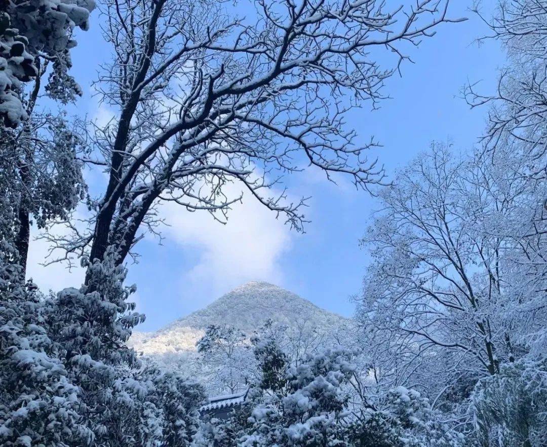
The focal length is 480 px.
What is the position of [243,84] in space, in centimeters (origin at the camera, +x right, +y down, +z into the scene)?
(-51, -238, 820)

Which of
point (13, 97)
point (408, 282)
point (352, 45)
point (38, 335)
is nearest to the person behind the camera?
point (13, 97)

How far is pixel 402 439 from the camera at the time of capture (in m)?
6.02

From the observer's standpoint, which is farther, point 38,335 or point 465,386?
point 465,386

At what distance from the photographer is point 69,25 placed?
4551 mm

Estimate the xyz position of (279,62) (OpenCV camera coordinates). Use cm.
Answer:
(10, -264, 779)

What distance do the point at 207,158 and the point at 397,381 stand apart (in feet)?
25.4

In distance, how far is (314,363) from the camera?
20.8ft

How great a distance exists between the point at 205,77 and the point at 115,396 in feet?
17.4

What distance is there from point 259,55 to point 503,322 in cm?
698

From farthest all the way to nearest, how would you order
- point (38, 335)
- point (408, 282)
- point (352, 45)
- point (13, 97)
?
point (408, 282)
point (352, 45)
point (38, 335)
point (13, 97)

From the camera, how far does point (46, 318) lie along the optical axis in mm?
6605

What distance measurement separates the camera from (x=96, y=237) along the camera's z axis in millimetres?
8141

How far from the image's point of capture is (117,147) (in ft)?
28.9

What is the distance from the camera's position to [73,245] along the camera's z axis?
33.3ft

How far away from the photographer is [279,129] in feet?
28.6

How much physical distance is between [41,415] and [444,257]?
34.5ft

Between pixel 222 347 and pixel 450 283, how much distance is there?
998 inches

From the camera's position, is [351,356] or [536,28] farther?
[536,28]

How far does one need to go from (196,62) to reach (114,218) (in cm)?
360

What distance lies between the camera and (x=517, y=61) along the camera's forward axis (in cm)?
931

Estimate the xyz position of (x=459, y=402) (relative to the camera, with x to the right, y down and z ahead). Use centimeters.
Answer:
(530, 510, 1362)

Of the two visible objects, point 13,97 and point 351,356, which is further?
point 351,356
